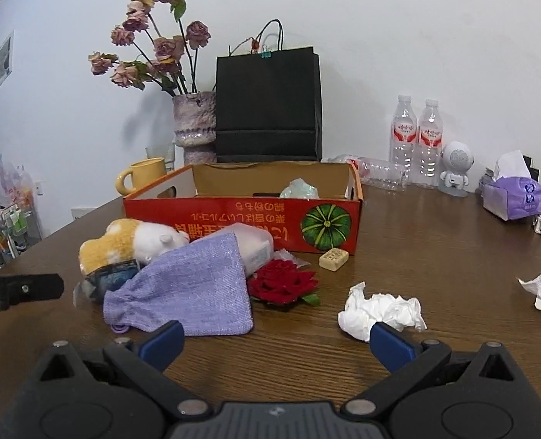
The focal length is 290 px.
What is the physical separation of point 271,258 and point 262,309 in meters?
0.074

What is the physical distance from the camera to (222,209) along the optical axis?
350 millimetres

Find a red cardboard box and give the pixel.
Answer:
(239, 217)

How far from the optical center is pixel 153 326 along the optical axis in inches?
8.83

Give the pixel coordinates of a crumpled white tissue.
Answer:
(381,313)

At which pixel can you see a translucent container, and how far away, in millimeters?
[253, 242], 301 millimeters

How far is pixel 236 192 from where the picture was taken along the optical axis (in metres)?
0.584

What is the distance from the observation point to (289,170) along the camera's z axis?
0.544 meters

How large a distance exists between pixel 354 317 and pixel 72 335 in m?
0.267

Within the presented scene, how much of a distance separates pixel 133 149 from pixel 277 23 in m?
0.665

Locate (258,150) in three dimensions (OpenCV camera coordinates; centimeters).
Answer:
(-3.0, -17.0, 68.5)

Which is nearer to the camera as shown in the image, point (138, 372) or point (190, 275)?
point (138, 372)

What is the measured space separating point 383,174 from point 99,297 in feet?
1.931

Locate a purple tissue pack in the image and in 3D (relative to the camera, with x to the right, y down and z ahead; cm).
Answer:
(516, 198), at (47.6, -6.1, 40.4)

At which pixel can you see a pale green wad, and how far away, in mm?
(299, 189), 412 mm

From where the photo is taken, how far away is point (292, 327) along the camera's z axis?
231 millimetres

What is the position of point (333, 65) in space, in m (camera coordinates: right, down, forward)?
(0.157, -0.405, 0.655)

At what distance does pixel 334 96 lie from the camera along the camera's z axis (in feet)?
2.252

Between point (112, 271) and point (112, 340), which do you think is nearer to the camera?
point (112, 340)

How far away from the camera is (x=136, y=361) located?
0.068 m

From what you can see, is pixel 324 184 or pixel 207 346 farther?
pixel 324 184

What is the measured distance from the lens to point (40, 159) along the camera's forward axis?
120.6 centimetres

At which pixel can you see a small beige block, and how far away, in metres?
(333,259), 0.310 metres
